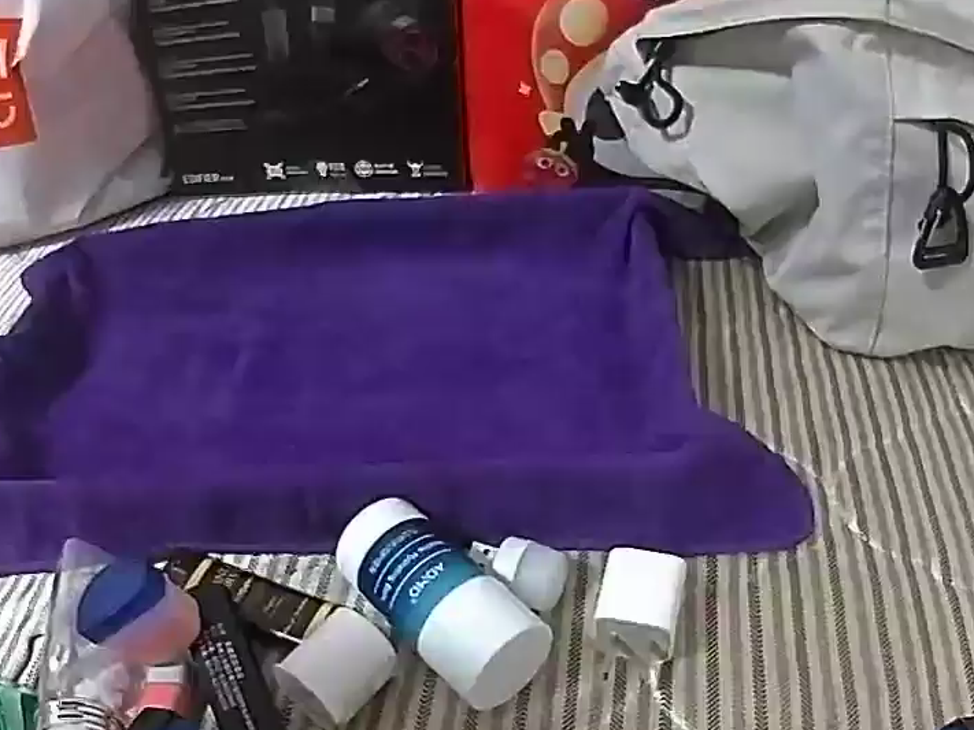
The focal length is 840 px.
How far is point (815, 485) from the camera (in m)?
0.342
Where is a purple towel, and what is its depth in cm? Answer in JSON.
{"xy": [203, 381], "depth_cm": 38.3}
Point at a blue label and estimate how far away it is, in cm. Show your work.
Location: (408, 567)
Opposite edges: (379, 609), (447, 540)
Size in the image = √((447 - 379)² + (609 - 540)²) = 97 px
Real size ≈ 3.2 cm
Distance from the camera = focal length × real size / size in the image = 840 × 3.2 / 97 = 27.7 cm
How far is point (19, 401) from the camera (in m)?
0.349
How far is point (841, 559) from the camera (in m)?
0.313
